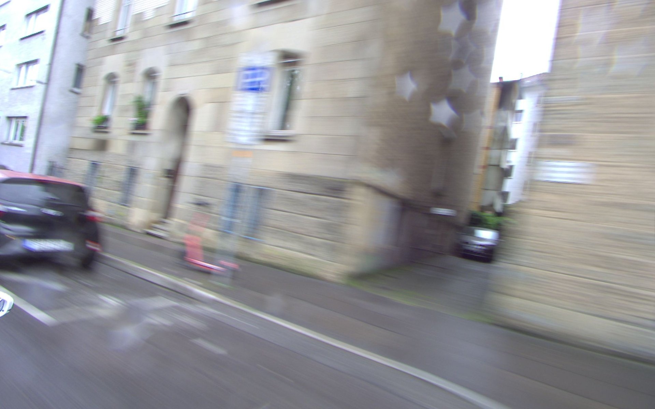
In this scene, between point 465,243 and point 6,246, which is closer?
point 6,246

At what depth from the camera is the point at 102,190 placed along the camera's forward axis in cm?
1167

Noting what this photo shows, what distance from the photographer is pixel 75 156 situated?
13099mm

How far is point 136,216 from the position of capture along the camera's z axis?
10.3m

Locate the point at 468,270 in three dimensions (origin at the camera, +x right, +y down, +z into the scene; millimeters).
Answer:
(4942, 1921, 11895)

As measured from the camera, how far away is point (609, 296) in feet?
14.6

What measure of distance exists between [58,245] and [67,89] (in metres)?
14.2

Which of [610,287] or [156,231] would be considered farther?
[156,231]

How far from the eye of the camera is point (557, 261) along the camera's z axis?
4811mm

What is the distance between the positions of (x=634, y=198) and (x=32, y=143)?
21048 mm

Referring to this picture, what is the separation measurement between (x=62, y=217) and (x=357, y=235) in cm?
511

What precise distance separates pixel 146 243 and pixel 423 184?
8.28 metres

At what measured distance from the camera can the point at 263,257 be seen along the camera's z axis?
24.7 feet

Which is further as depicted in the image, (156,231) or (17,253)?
(156,231)

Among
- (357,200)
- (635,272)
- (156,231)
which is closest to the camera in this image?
(635,272)

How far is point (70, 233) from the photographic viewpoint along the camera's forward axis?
17.6 ft

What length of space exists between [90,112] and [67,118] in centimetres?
424

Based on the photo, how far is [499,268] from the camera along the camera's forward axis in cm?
1401

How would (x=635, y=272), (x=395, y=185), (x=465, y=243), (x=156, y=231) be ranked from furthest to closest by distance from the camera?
(x=465, y=243)
(x=156, y=231)
(x=395, y=185)
(x=635, y=272)

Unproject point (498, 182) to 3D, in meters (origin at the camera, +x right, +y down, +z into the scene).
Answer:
(11.91, -2.13, 23.61)

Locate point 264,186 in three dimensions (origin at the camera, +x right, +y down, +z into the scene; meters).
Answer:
(-1.51, -0.62, 7.86)

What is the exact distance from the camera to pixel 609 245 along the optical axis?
4.54 m

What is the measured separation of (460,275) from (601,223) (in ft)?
20.5
